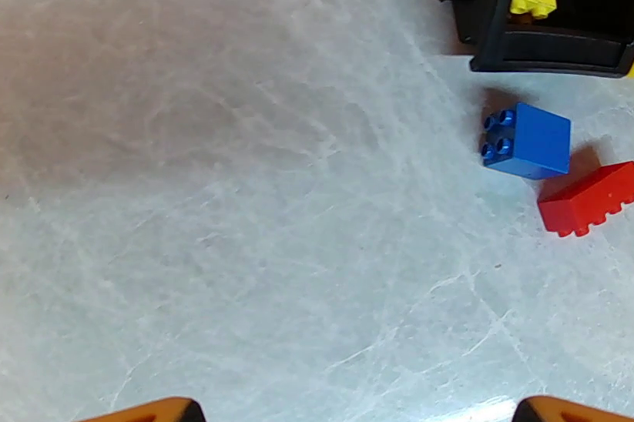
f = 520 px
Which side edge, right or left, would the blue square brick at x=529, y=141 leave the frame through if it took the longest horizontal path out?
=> Left.
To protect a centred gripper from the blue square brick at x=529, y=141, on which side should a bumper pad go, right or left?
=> Right.
